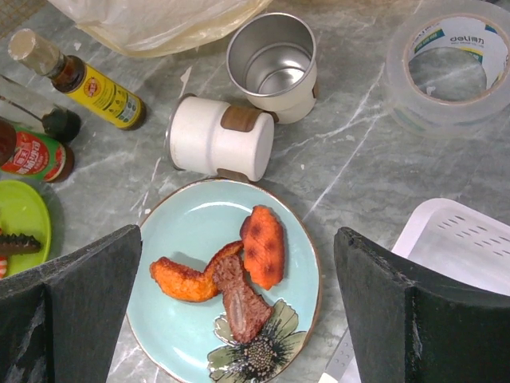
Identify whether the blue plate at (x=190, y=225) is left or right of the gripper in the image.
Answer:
left
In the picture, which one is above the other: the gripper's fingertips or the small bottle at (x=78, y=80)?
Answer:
The small bottle at (x=78, y=80).
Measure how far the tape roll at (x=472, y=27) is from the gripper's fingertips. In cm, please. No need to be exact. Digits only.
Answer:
29
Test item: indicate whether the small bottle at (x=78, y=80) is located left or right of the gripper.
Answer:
left
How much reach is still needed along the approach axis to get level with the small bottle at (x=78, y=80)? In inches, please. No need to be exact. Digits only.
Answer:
8
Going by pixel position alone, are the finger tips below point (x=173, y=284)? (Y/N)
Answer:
N.
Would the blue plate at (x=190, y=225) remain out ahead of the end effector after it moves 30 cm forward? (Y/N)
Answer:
N.
